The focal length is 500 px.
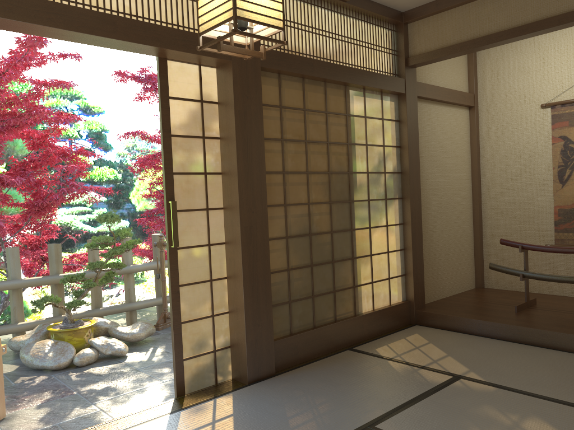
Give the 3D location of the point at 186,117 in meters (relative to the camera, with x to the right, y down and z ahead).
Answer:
(-0.68, -0.66, 3.37)

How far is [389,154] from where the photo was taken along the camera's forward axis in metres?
4.72

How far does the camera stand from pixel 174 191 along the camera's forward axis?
10.8 feet

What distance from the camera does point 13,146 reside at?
826 cm

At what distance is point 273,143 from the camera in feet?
12.3

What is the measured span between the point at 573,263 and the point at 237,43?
4595 mm

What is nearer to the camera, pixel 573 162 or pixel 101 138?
pixel 573 162

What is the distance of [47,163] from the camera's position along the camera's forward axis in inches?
239

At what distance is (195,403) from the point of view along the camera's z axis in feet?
10.4

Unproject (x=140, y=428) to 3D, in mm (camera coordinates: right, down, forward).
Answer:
(-832, 1216, 2833)

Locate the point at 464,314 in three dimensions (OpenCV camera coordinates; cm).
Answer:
(163, 91, 457)

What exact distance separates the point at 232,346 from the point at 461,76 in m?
4.00

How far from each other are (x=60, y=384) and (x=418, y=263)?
332 centimetres

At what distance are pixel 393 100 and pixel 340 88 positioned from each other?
2.47 feet

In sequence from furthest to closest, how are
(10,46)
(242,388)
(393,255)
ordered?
(10,46)
(393,255)
(242,388)

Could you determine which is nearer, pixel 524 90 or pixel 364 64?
pixel 364 64

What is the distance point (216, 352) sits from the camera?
138 inches

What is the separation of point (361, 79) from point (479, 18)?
3.70ft

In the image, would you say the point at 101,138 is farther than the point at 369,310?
Yes

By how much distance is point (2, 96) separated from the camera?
4668 mm

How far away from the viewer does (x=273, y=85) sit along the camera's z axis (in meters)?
3.74

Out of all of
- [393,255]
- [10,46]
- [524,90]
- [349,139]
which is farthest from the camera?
[10,46]

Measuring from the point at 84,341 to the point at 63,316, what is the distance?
68 cm
